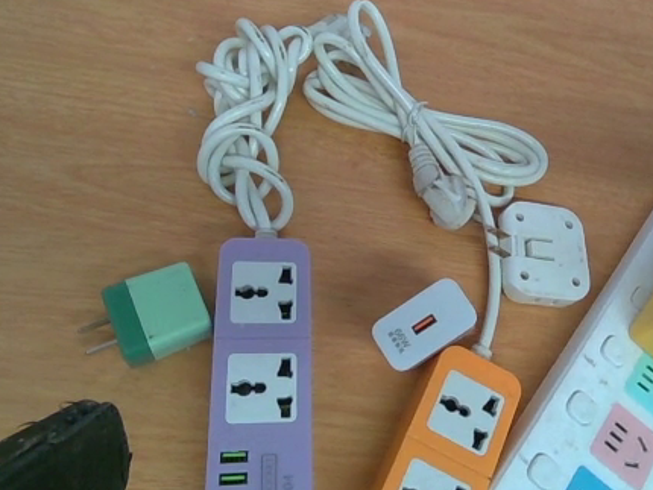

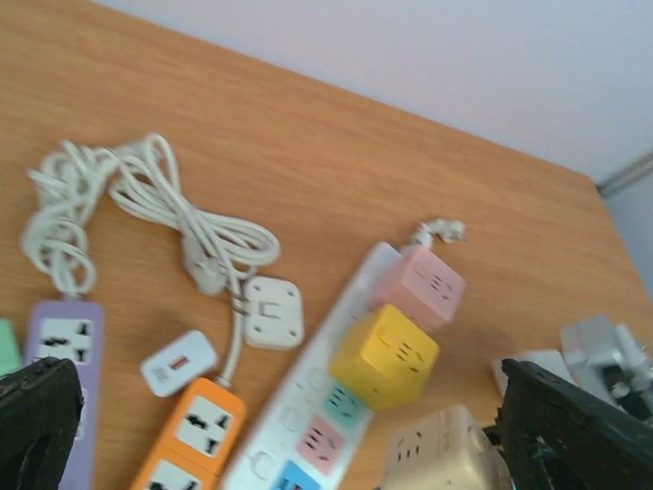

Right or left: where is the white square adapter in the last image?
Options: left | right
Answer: left
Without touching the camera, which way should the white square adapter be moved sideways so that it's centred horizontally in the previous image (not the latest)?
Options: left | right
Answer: left
